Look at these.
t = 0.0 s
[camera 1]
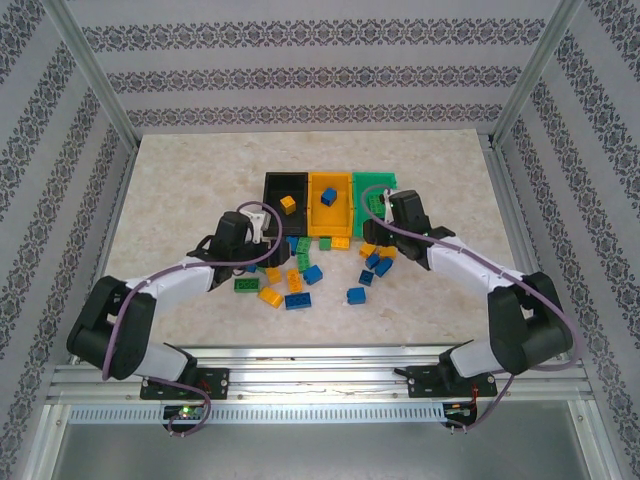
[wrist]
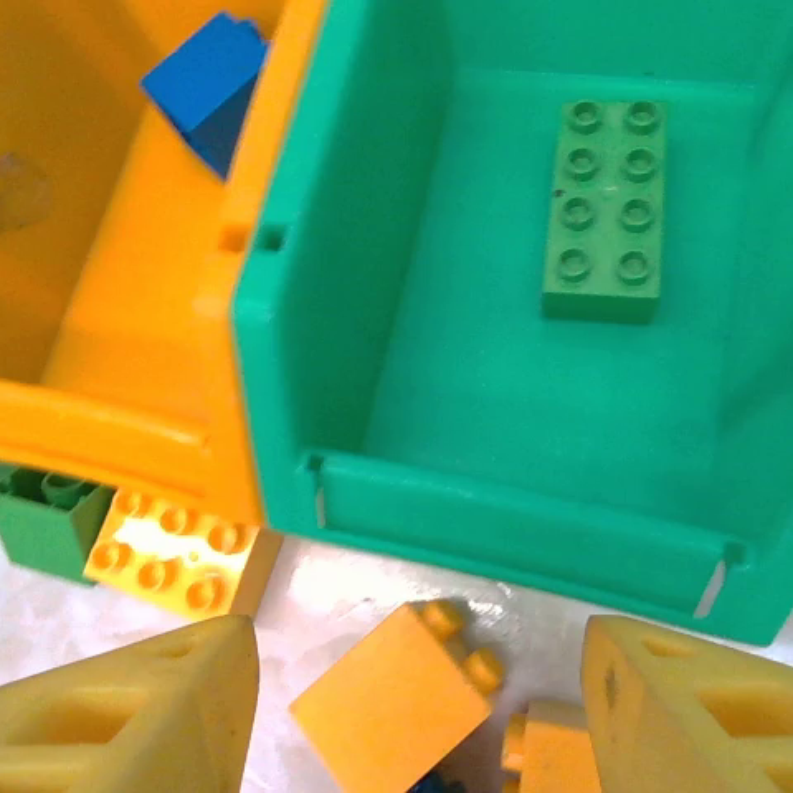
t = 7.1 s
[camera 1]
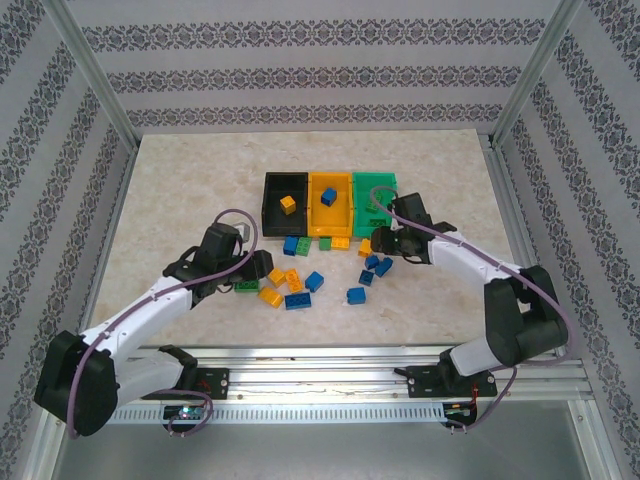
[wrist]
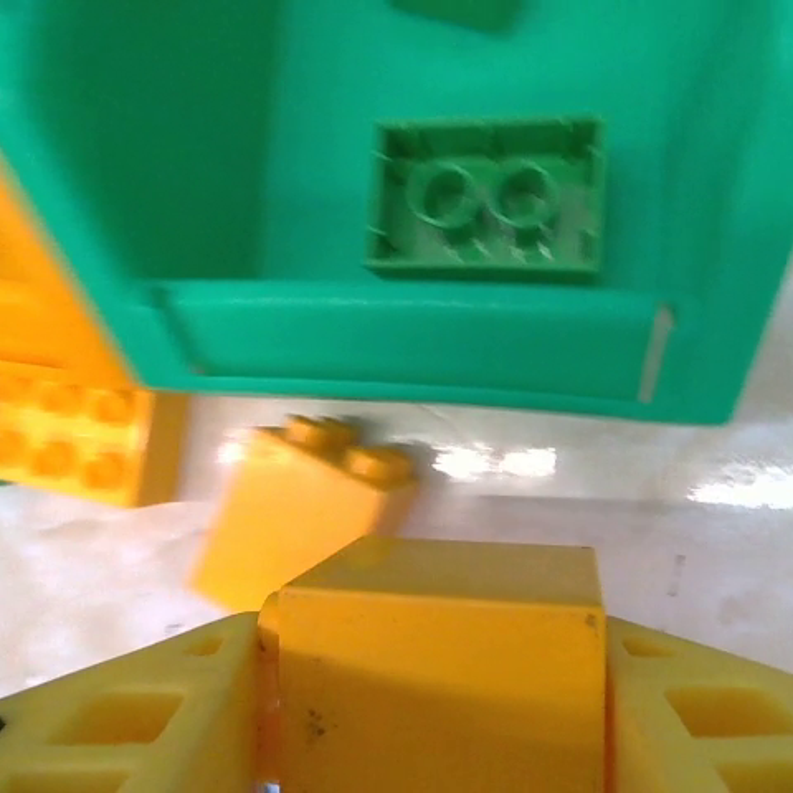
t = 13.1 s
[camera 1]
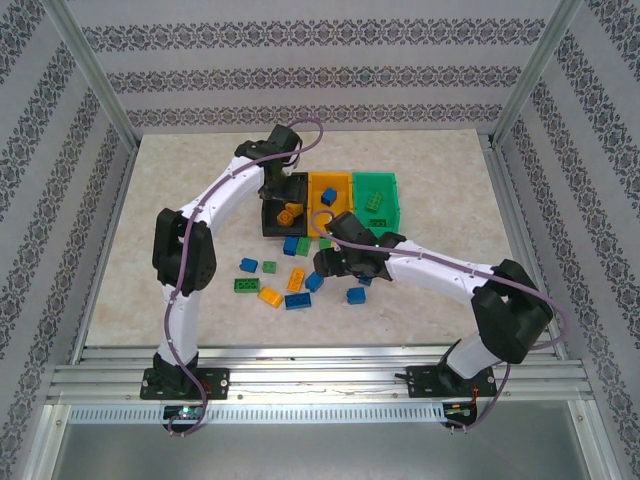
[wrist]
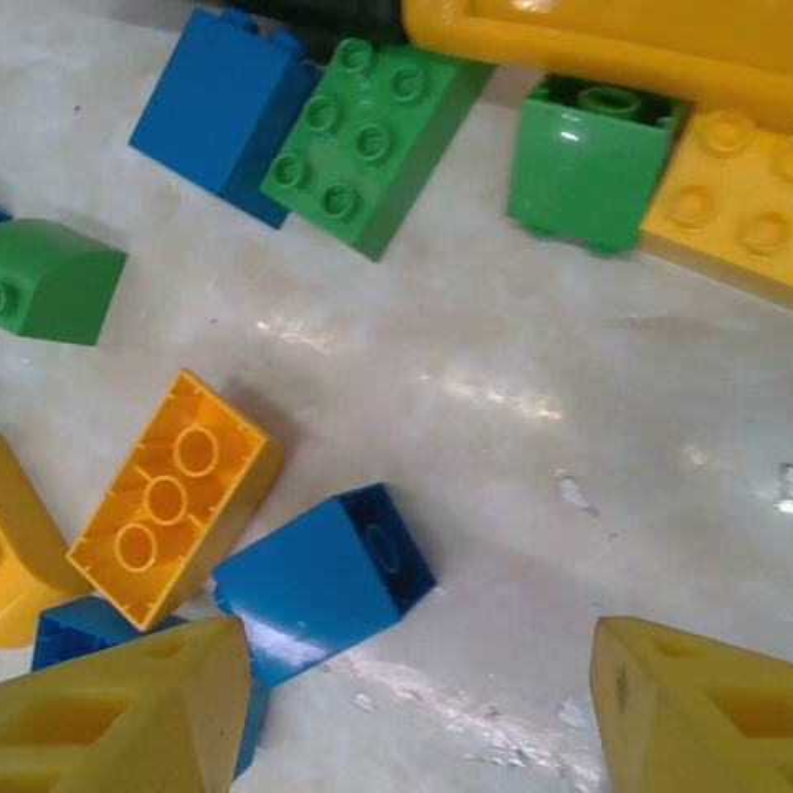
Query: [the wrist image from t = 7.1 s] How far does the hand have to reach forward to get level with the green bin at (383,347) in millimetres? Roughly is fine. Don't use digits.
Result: forty-five millimetres
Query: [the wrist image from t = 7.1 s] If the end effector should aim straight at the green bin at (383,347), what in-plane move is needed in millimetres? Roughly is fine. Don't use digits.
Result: seven millimetres to the left; twenty-nine millimetres up
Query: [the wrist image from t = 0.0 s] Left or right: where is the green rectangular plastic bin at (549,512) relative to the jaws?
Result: right
